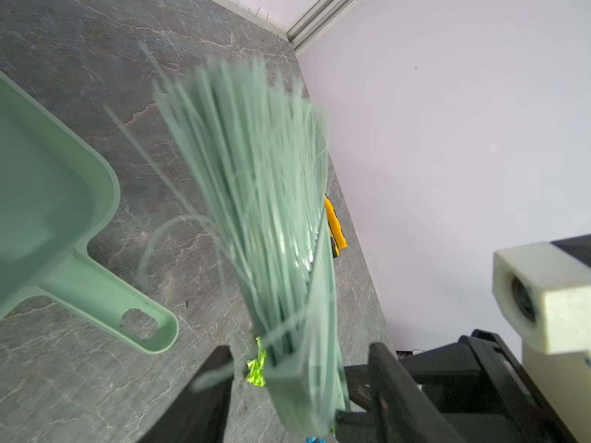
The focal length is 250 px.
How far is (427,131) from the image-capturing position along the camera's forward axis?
472 mm

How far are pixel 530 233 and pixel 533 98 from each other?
0.683ft

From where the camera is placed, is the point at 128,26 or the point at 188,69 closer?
the point at 128,26

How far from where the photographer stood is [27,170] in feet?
0.56

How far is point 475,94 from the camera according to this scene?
42.3cm

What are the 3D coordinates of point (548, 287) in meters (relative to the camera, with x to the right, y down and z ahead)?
(0.088, 0.021, 0.087)

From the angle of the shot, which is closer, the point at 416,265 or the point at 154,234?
the point at 154,234

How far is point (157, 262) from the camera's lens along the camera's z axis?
0.717 ft

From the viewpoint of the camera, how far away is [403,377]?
0.246 feet

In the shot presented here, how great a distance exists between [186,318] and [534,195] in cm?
54.9

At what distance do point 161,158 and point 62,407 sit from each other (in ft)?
0.62

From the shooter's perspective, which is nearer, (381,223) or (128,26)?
(128,26)

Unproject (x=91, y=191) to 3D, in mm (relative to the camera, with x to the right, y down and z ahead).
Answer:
(-158, -22, 193)

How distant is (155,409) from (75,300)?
0.10 meters

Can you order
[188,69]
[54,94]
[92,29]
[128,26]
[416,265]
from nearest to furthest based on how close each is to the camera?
[54,94] < [92,29] < [128,26] < [188,69] < [416,265]

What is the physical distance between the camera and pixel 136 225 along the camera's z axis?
21.3cm

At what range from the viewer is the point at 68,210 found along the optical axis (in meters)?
0.18

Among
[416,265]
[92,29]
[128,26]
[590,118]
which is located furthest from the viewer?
[416,265]

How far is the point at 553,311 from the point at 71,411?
257 mm

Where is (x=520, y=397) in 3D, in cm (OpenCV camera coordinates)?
(11.4, 8.3, 12.7)

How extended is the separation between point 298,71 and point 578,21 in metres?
0.42

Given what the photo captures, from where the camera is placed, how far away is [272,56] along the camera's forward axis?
439mm

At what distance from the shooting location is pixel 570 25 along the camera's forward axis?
1.151 ft
